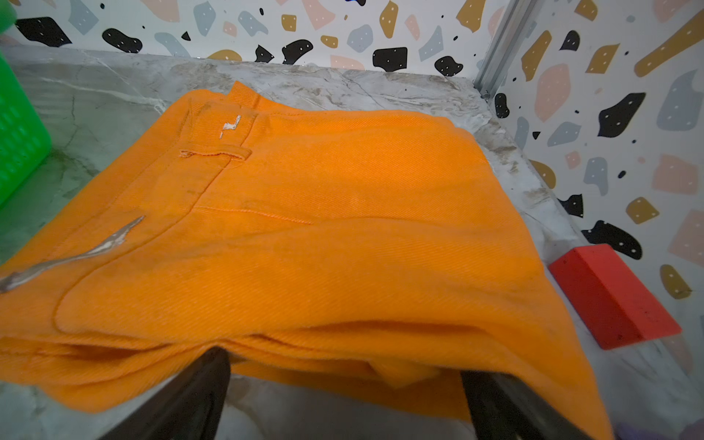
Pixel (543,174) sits 33 cm from the camera.
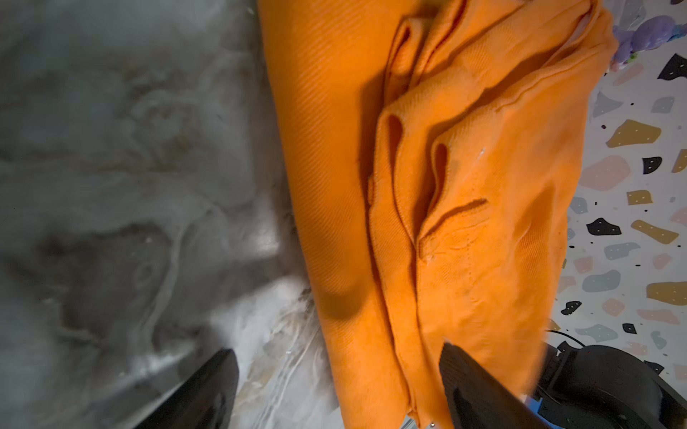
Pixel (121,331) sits 8 cm from the camera.
